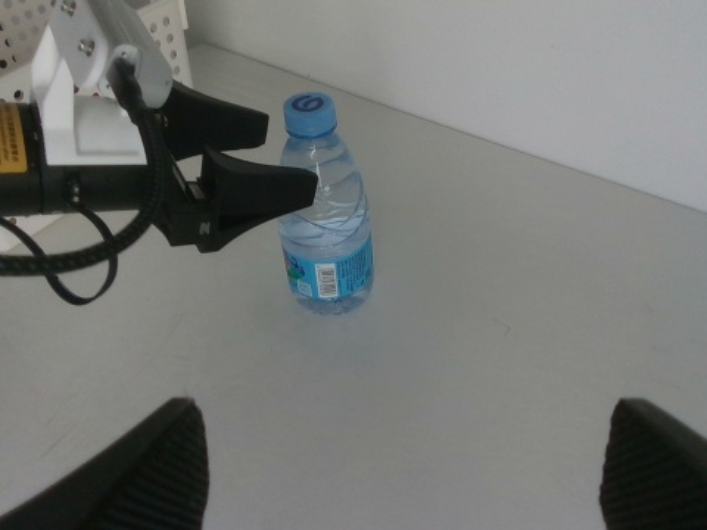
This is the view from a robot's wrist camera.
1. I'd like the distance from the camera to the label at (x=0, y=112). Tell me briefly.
Around 30.3 cm.
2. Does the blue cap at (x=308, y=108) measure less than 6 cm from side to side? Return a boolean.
true
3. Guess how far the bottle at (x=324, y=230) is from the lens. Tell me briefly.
Roughly 43.9 cm from the viewpoint.
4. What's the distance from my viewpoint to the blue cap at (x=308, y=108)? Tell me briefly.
About 39.6 cm.
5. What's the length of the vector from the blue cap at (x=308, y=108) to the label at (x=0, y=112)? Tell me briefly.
Just about 16.3 cm.
